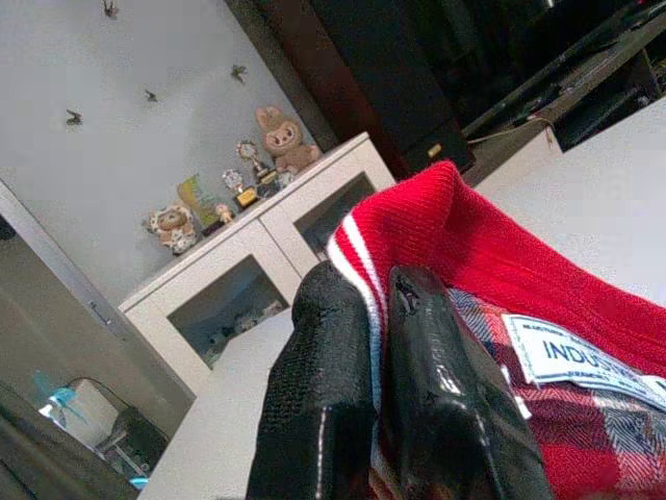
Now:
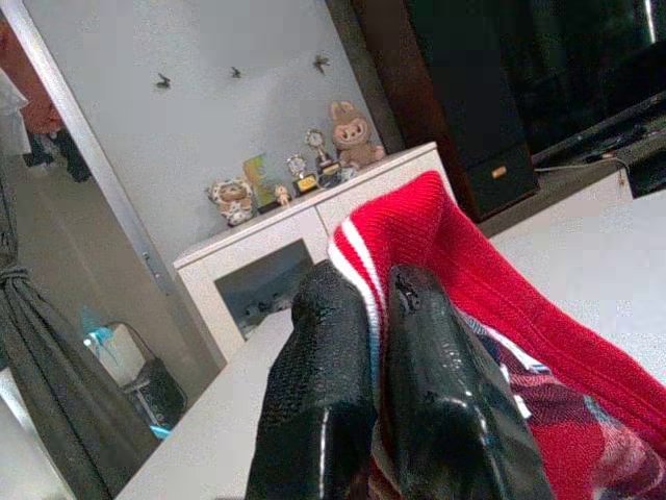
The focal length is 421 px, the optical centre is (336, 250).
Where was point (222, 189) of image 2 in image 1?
[159, 218]
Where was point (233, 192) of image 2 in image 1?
[172, 219]
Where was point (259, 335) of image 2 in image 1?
[227, 361]
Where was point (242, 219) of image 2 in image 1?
[187, 245]
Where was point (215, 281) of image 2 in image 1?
[169, 316]
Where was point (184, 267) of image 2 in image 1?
[134, 307]
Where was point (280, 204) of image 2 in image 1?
[224, 223]
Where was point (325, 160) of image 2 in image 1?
[261, 170]
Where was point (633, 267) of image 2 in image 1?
[575, 219]
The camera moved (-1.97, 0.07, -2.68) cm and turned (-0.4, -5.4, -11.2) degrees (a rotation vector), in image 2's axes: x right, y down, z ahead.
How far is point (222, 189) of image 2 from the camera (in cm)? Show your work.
In image 1: (159, 218)
Lens distortion: small
Without the rotation = (159, 218) rotated by (0.4, 5.4, 11.2) degrees = (213, 187)
Shift in x = 213 - 222 = -9 px, too small to triangulate
Estimated depth ~ 139.2 cm
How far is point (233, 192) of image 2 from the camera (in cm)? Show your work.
In image 1: (172, 219)
Lens distortion: small
Without the rotation = (172, 219) rotated by (0.4, 5.4, 11.2) degrees = (225, 190)
Shift in x = 225 - 233 = -8 px, too small to triangulate
Estimated depth ~ 138.1 cm
